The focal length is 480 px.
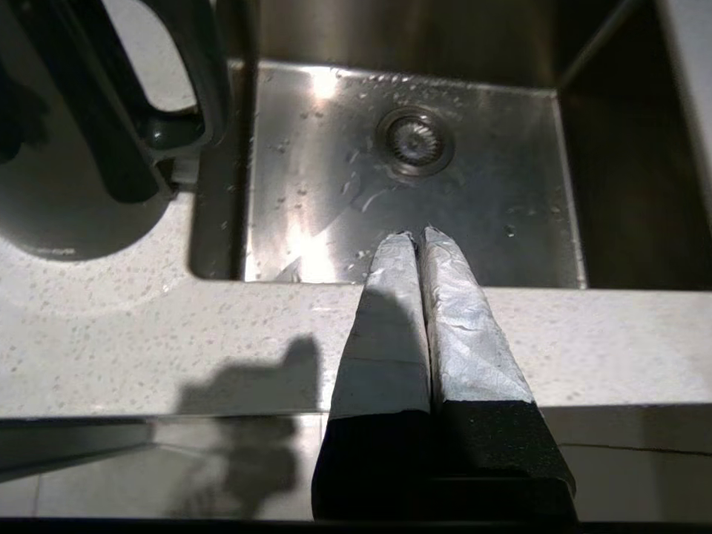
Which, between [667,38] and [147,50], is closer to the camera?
[147,50]

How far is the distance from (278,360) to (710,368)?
0.38 metres

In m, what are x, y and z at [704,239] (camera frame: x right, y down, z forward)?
(0.364, -0.028, 0.486)

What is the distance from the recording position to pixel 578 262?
67.4cm

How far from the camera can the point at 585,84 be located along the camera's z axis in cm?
68.0

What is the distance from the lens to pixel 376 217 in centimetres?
65.8

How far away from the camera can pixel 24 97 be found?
22.4cm

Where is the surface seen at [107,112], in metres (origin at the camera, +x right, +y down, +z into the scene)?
(-0.136, -0.085, 0.269)

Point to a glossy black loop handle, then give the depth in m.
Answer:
(193, 74), 0.254 m

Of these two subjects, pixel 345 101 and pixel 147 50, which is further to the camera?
pixel 345 101

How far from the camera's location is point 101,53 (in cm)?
24.5

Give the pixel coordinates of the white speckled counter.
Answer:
(120,327)

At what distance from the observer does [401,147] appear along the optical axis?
69.3cm

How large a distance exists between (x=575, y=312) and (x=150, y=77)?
1.394ft

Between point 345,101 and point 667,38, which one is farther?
point 345,101

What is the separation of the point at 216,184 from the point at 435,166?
1.093ft

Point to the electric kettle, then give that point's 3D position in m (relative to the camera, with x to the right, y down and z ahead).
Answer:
[46,193], at (-0.179, -0.042, 0.285)

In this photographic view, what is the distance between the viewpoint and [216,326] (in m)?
0.37

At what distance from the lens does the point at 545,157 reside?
719 millimetres

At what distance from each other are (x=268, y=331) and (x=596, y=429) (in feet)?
1.73
